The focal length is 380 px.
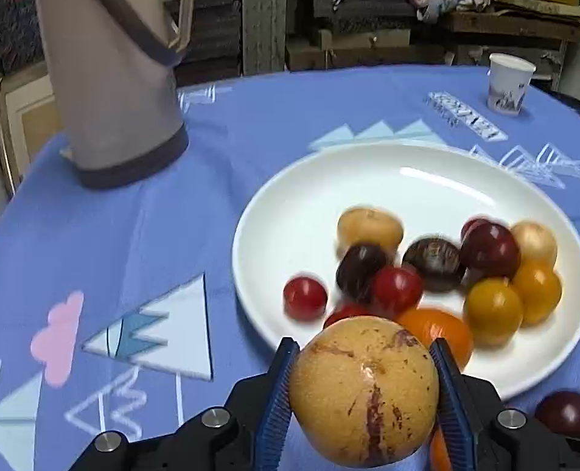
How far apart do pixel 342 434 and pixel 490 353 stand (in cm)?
16.0

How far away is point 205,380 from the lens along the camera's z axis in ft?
0.716

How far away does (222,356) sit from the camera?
23.1cm

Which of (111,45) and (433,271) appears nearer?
(433,271)

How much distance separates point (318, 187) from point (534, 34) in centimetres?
149.4

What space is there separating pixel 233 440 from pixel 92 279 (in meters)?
0.275

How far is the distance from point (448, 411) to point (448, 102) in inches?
21.15

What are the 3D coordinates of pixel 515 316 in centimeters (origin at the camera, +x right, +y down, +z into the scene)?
(12.7, 4.7, 18.2)

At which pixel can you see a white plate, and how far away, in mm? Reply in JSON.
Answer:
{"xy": [303, 216], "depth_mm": 306}

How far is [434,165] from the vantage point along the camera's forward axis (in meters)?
0.329

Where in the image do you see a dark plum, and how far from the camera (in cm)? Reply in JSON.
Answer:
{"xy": [566, 414], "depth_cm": 13.5}

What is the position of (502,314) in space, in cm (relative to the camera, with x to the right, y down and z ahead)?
(11.8, 4.5, 18.2)

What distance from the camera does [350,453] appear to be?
0.276 ft

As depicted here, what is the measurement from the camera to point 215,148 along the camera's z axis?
444 mm

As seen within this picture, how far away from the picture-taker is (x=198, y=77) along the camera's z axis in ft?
4.285

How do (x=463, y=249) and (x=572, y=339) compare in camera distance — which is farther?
(x=463, y=249)

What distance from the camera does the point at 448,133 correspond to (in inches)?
17.09

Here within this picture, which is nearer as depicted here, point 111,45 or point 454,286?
point 454,286

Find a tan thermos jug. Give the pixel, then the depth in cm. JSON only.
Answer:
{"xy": [114, 39], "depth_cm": 31.1}

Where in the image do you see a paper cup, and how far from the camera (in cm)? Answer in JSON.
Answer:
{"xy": [510, 85], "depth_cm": 44.7}

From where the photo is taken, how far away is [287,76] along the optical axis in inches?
24.29
